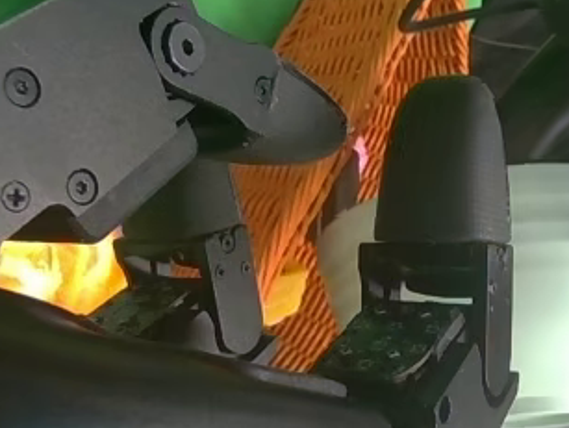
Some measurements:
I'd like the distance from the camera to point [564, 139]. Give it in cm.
Approximately 34.2cm
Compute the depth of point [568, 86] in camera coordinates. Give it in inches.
Approximately 12.9in
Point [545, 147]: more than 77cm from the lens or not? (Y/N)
N
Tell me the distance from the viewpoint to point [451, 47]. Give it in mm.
Approximately 487mm
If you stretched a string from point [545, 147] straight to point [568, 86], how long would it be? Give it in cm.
Approximately 3.3cm
